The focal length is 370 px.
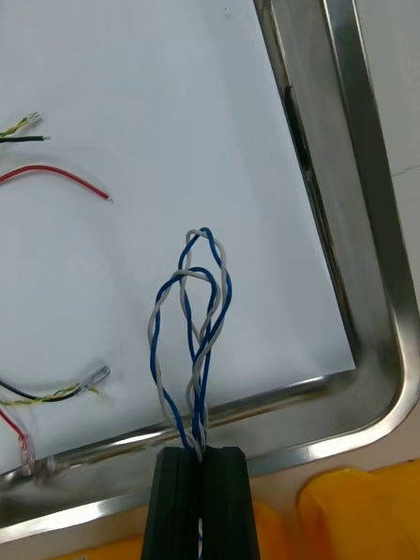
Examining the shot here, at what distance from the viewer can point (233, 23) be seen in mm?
151

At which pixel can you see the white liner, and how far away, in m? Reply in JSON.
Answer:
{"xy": [172, 92], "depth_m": 0.157}

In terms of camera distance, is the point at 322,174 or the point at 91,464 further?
the point at 91,464

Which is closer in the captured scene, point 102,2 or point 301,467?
point 102,2

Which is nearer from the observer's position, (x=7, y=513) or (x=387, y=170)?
(x=387, y=170)

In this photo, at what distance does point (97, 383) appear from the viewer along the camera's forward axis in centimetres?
19.2

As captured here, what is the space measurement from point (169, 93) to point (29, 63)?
60 millimetres

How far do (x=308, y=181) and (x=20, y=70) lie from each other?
0.439 ft

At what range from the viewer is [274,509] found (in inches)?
8.64

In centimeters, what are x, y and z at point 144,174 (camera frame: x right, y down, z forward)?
(-2.9, -4.8, 16.6)

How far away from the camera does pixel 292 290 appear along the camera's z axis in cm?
18.2

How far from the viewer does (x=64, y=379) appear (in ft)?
0.63

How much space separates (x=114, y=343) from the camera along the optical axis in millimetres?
187

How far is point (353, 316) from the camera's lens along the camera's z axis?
181 millimetres

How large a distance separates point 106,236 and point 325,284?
107mm

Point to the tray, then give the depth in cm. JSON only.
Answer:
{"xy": [365, 260], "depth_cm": 15.6}

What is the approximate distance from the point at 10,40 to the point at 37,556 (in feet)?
0.94

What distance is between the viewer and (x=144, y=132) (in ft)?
0.53

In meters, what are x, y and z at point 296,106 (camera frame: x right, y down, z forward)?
(0.038, -0.076, 0.161)
